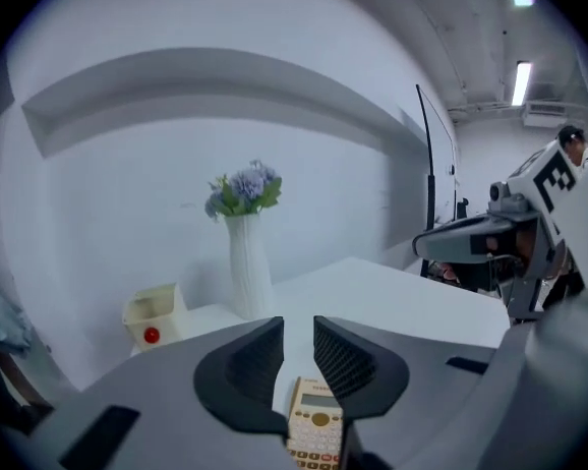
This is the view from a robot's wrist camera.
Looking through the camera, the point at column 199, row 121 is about 40 cm away.
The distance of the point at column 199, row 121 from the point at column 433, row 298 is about 89 cm.
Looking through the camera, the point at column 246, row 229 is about 30 cm away.
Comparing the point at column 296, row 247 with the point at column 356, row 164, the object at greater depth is the point at column 356, row 164.
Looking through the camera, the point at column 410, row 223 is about 123 cm away.
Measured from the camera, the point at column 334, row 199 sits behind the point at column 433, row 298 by 41 cm.
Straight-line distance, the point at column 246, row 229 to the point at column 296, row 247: 37 cm.
